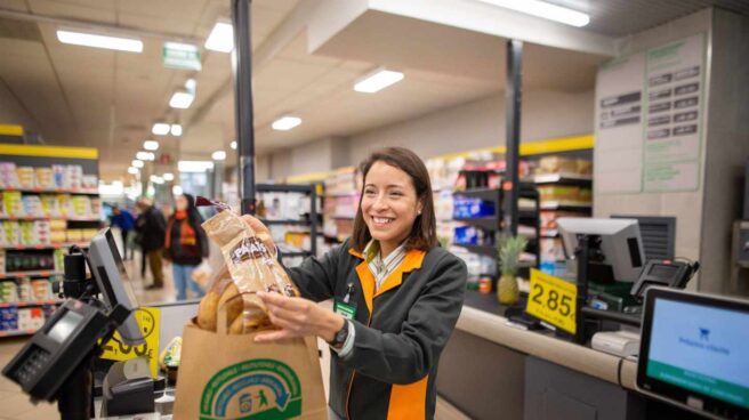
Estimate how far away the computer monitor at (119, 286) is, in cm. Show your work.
Edges: (96, 234), (135, 345)
True size: about 29.8 cm
Size in pixels = sqrt((135 - 96)^2 + (345 - 234)^2) = 118 px
Focal length: about 460 px
Depth = focal length * true size / size in pixels = 460 * 29.8 / 118 = 116.2 cm
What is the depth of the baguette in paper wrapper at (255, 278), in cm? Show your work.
Edges: (224, 208), (259, 330)
True size: about 31.3 cm
Size in pixels = sqrt((259 - 224)^2 + (330 - 208)^2) = 127 px
Depth = focal length * true size / size in pixels = 460 * 31.3 / 127 = 113.4 cm
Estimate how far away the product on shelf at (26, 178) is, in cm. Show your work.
Edges: (26, 166), (26, 188)
True size: about 27.1 cm
Size in pixels = 188 - 166 = 22 px
Depth = focal length * true size / size in pixels = 460 * 27.1 / 22 = 566.6 cm
